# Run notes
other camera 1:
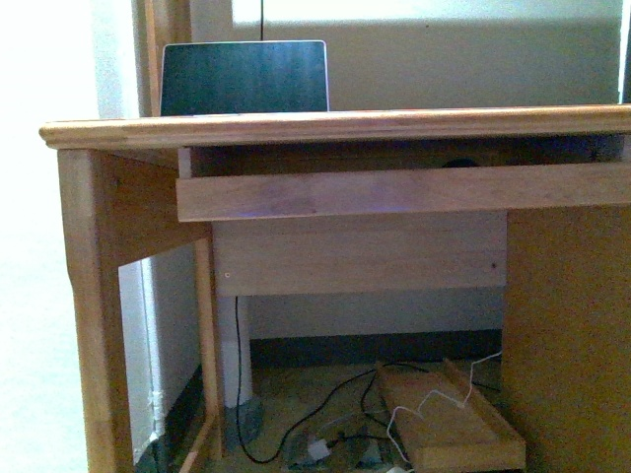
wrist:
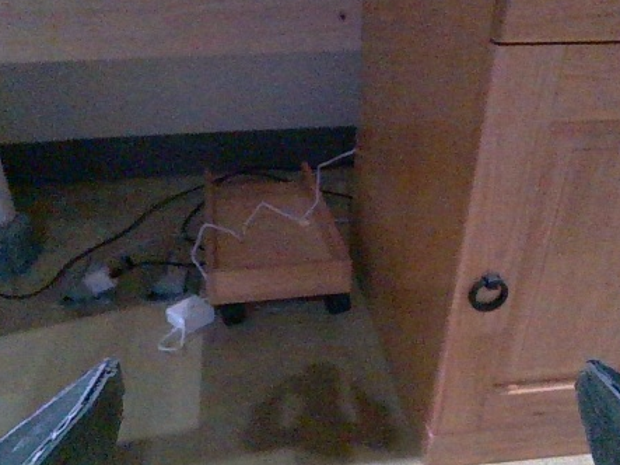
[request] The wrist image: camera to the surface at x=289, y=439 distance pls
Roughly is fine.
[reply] 0.76 m
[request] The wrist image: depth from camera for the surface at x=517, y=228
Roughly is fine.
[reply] 0.55 m
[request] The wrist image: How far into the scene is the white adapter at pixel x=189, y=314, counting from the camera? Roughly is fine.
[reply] 0.97 m
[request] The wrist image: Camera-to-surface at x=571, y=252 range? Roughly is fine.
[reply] 0.57 m
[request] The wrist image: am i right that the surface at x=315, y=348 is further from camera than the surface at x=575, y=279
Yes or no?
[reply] yes
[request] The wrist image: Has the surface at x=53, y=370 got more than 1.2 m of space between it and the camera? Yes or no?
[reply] no
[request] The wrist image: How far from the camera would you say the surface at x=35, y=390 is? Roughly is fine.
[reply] 0.84 m
